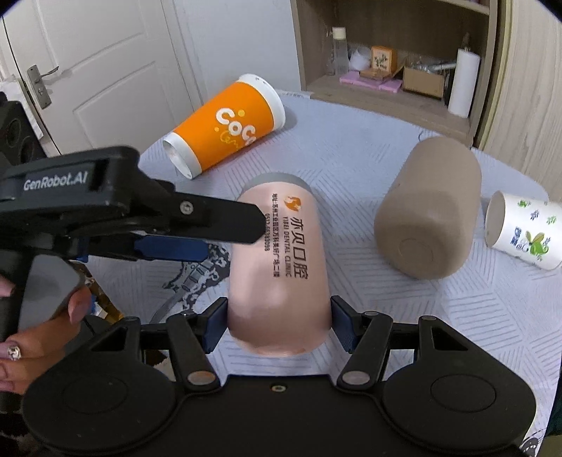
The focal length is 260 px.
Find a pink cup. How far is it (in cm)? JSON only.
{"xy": [280, 259], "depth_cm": 12.7}
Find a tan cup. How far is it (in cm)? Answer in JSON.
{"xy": [427, 211], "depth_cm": 14.2}
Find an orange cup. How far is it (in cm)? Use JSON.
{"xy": [224, 124], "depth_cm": 26.4}
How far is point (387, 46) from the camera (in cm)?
61.9
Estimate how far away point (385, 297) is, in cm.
18.2
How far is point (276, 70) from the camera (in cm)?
101.3
